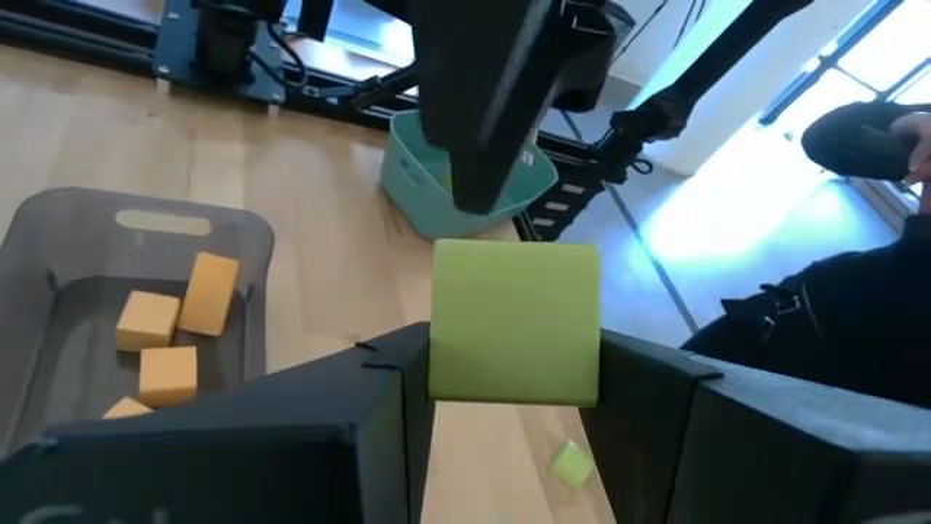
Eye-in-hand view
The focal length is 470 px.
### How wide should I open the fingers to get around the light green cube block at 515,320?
Approximately 3.5 cm.

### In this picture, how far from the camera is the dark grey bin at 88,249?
Maybe 33.2 cm.

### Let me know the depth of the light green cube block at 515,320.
Approximately 9.8 cm.

